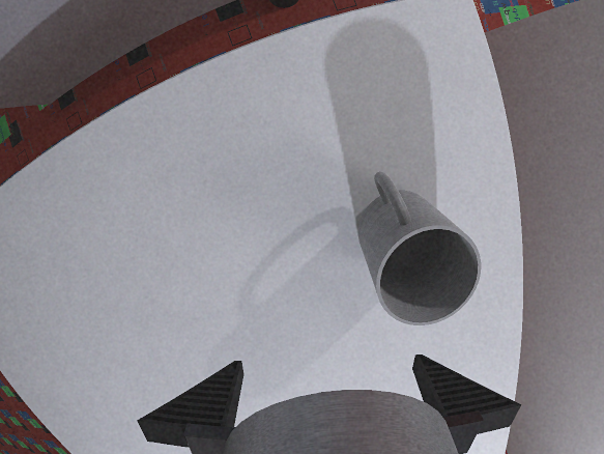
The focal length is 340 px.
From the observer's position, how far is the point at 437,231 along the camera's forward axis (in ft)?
1.126

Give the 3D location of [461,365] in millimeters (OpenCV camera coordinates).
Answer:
(229, 196, 420)

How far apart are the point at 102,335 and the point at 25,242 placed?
18.0 centimetres

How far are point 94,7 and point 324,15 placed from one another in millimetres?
581

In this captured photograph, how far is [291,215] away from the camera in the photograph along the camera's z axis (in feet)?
1.158

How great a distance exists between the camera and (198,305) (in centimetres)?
39.4

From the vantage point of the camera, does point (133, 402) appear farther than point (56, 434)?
No

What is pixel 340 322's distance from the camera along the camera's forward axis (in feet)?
1.301

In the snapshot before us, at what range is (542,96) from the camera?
631 millimetres

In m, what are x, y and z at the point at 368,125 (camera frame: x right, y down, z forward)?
(0.066, -0.100, 0.320)

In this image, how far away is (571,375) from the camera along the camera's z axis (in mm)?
733

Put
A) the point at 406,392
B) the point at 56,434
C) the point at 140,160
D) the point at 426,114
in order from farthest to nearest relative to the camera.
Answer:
1. the point at 56,434
2. the point at 406,392
3. the point at 140,160
4. the point at 426,114

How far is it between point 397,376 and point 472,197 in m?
0.261

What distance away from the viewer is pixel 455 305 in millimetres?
265

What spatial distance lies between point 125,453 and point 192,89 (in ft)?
2.313

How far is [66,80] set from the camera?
774 mm

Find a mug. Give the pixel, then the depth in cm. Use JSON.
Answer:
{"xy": [422, 261], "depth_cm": 35.3}

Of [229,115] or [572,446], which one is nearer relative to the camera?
[229,115]
